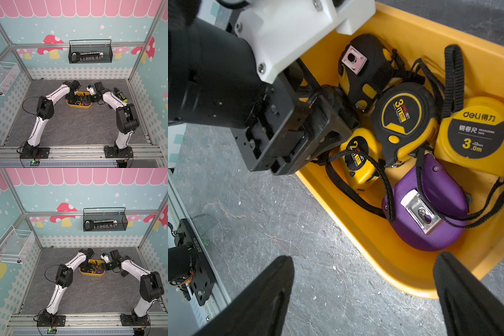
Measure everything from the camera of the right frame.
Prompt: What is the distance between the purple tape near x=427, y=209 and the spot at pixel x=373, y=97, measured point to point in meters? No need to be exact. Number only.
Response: 0.12

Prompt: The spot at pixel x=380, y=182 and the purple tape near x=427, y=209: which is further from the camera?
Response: spot at pixel x=380, y=182

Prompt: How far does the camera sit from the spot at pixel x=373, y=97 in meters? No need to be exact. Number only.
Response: 0.20

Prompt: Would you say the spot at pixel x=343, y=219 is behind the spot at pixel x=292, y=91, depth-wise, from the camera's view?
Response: yes

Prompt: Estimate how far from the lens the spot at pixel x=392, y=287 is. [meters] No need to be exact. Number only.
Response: 0.20

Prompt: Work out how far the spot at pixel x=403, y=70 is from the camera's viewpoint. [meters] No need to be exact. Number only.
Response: 0.19

